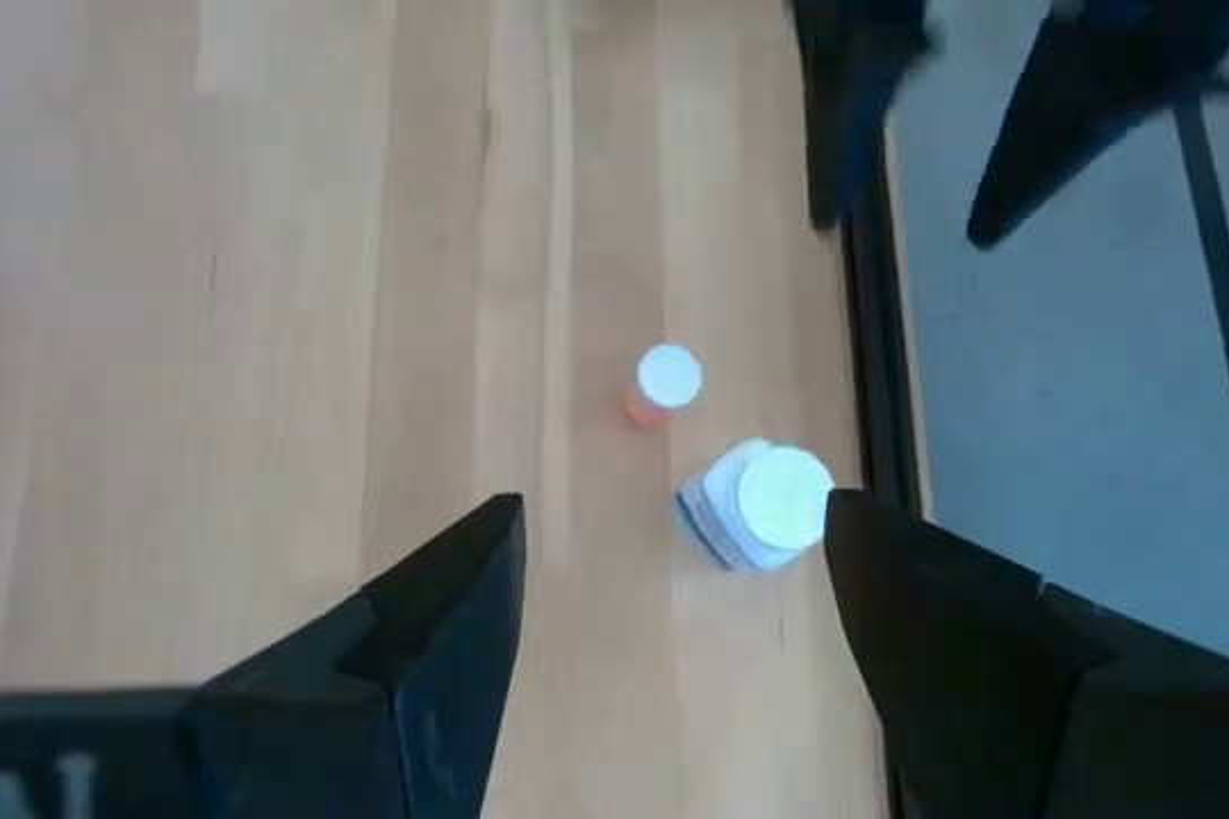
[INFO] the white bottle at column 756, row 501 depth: 27.7 centimeters
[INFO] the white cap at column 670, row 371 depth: 30.6 centimeters
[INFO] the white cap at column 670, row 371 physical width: 2.7 centimeters
